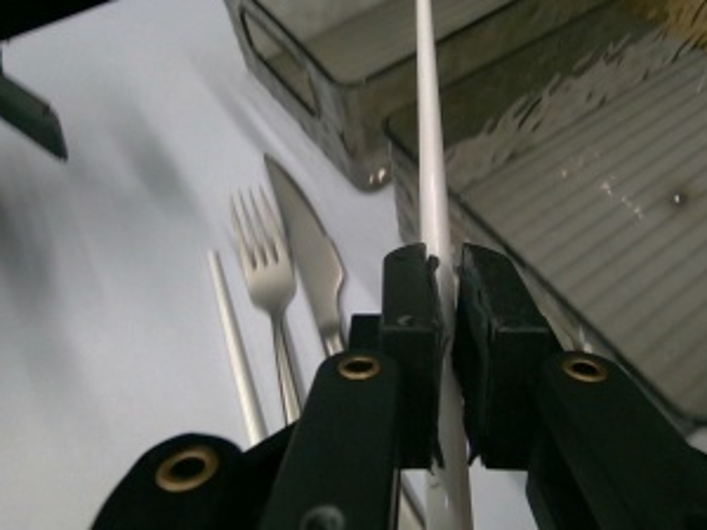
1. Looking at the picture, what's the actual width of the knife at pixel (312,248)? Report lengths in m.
About 0.022 metres.
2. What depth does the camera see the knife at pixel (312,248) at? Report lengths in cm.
About 26.5 centimetres.
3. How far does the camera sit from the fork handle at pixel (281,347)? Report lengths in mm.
About 235 millimetres.
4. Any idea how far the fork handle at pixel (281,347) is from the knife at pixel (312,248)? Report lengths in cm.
About 5.5 centimetres.
